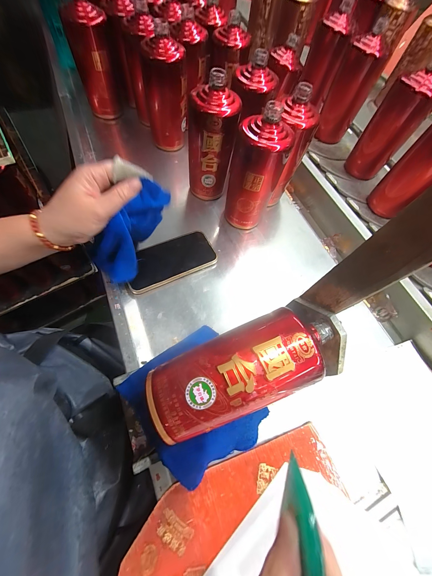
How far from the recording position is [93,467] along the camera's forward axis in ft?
0.90

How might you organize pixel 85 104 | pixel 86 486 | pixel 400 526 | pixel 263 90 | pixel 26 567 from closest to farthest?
pixel 26 567
pixel 86 486
pixel 400 526
pixel 263 90
pixel 85 104

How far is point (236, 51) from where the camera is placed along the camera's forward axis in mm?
432

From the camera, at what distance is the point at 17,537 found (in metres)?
0.15

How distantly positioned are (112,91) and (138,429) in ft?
2.25

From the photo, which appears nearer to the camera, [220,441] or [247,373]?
[247,373]

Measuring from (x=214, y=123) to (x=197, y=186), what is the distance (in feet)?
0.41

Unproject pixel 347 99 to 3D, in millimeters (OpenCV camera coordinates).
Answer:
(284, -408, 479)

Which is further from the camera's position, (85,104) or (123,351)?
(85,104)

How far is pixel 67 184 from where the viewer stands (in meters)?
0.25

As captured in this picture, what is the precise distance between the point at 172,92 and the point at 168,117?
5.6cm

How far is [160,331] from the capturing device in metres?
0.34

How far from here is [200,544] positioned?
0.782ft

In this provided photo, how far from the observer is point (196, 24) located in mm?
415

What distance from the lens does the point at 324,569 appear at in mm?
128

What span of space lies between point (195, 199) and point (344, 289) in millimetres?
367

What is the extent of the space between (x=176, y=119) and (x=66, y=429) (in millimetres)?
576

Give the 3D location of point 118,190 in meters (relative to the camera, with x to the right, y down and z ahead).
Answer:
(-0.116, -0.117, 0.264)

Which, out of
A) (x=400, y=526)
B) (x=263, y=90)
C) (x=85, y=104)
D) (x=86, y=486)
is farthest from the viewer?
(x=85, y=104)

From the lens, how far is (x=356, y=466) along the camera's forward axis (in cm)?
29.3

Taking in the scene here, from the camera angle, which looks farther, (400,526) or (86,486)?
(400,526)

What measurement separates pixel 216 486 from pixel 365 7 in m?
1.06

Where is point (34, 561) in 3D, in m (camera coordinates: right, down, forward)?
(-0.129, 0.195, 0.158)
